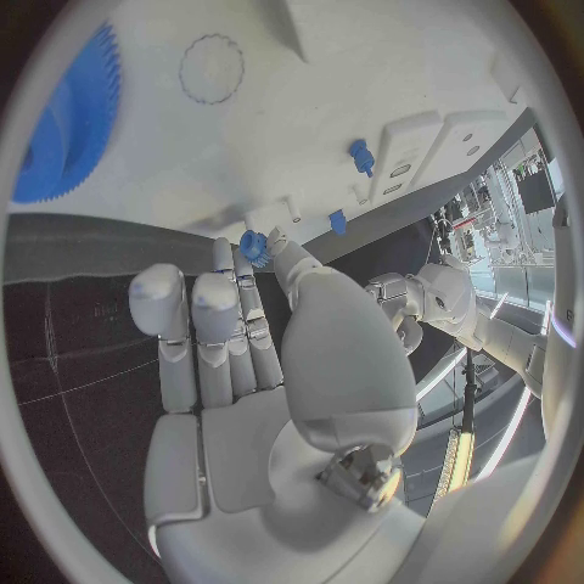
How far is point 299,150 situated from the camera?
9.3 cm

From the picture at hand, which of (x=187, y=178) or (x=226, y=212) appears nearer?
(x=187, y=178)

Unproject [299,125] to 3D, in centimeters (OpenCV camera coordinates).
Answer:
(0.8, -7.5, 7.5)

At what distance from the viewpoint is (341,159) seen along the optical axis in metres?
0.113

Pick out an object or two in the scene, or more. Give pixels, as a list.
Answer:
- small blue gear (253, 247)

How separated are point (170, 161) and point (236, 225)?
91 millimetres

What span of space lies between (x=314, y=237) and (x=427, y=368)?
1482 mm

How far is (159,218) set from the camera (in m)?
0.093

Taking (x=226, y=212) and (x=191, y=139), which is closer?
(x=191, y=139)

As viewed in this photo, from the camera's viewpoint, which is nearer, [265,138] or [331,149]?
[265,138]

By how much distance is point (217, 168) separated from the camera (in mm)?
82

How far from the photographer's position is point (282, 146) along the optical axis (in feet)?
0.282

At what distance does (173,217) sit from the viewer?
10.0cm

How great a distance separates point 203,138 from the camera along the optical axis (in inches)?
2.40

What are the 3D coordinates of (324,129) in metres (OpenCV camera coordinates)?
(0.023, -0.079, 0.081)

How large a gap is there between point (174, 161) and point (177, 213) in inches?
1.67

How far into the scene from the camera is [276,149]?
0.087 meters

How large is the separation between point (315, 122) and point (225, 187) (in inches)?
2.66
